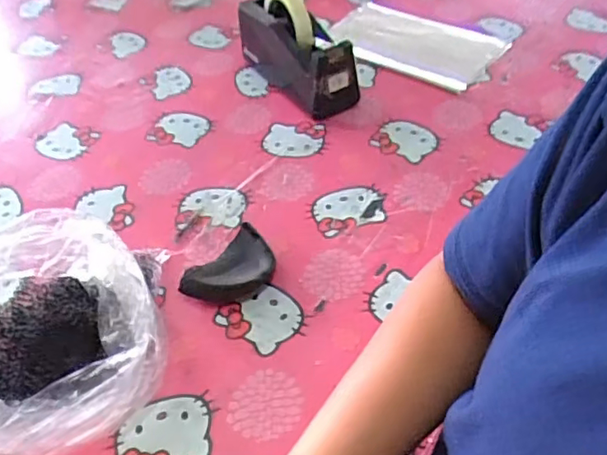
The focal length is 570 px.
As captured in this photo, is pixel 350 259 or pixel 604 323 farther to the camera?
pixel 350 259

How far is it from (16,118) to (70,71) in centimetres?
12.9

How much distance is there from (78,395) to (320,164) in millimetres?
401

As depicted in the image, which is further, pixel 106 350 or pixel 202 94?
pixel 202 94

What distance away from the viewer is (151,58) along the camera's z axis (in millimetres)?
893

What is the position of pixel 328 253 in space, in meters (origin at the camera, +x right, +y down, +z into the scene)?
(0.027, 0.028, 0.622)

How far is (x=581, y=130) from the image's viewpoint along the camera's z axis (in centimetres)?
27.1

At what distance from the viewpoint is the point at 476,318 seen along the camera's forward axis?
0.372m

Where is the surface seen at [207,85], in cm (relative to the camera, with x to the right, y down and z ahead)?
(-14.5, -21.3, 86.3)

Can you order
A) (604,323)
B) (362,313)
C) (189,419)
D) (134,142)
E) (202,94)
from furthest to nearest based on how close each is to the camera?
(202,94), (134,142), (362,313), (189,419), (604,323)

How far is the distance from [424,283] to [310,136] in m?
0.399

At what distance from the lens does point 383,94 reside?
820 millimetres

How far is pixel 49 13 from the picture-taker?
1038 mm

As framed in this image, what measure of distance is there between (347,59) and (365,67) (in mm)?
140

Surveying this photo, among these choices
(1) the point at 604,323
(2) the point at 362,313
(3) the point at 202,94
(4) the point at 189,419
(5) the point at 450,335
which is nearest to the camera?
(1) the point at 604,323

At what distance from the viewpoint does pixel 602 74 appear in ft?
0.887

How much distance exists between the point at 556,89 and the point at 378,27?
29.3 cm

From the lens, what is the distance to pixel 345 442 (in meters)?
0.333

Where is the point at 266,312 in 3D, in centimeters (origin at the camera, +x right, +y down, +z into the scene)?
(-3.7, 8.5, 56.9)

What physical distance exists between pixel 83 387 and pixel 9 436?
0.063 metres

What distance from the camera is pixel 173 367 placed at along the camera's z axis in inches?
20.87

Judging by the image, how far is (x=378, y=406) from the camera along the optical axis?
1.133 feet

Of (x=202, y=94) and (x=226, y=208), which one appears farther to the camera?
(x=202, y=94)
